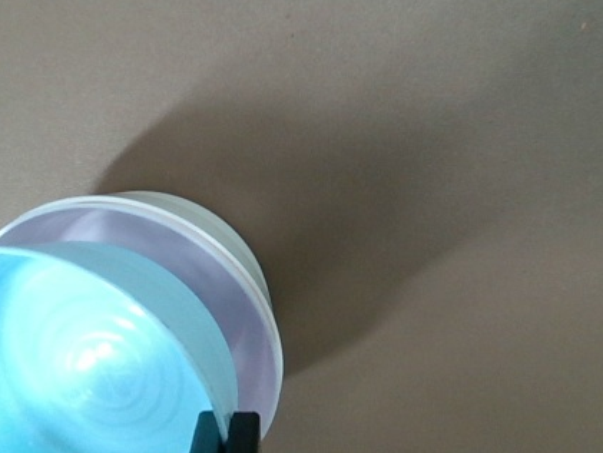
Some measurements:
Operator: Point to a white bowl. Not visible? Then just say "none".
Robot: [219, 234]
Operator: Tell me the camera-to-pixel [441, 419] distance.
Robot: 233 mm
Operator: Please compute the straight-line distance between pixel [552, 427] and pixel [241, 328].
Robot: 134 mm
